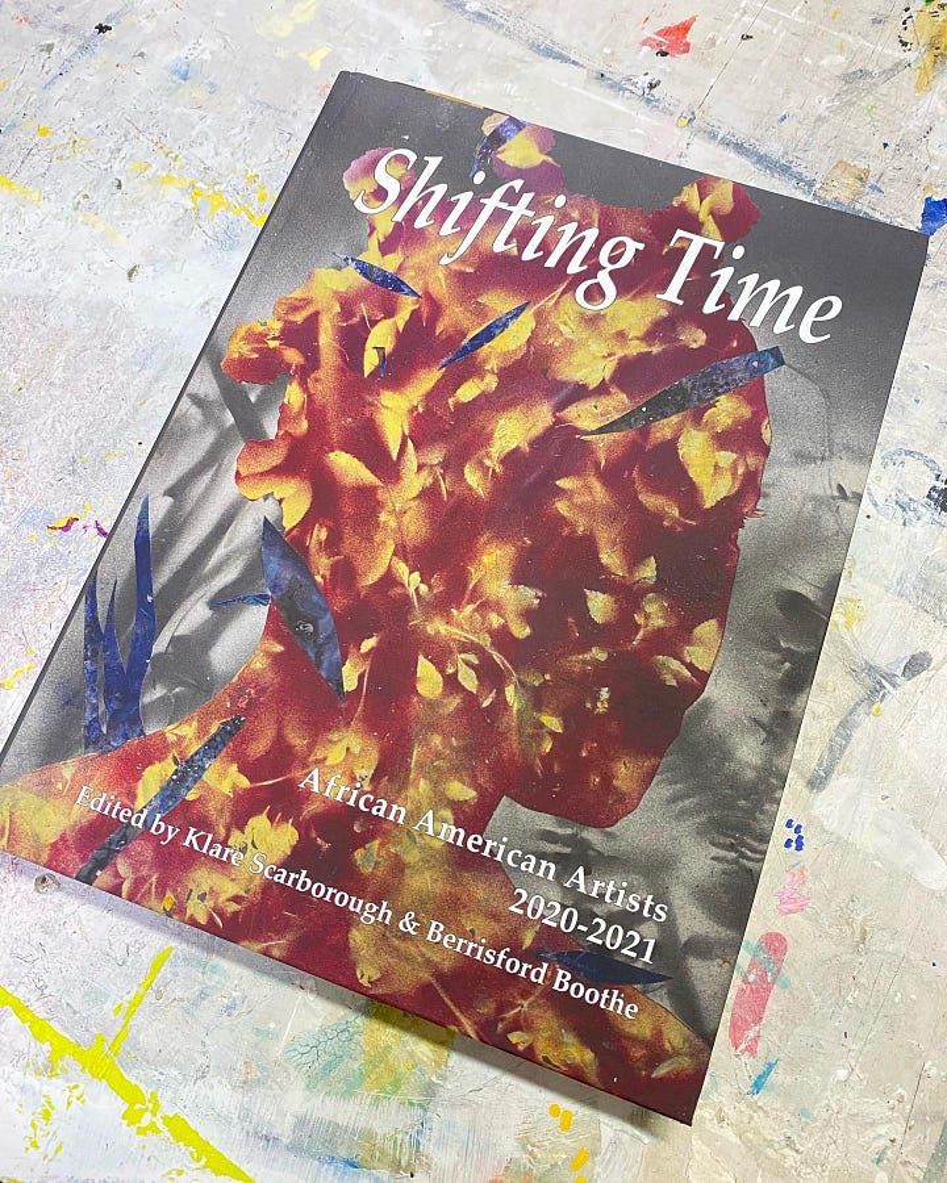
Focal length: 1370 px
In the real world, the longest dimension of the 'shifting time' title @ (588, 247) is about 7in.
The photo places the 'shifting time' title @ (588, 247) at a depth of 19in.
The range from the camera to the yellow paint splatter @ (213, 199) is 20in.
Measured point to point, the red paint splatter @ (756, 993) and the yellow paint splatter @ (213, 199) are 13in apart.
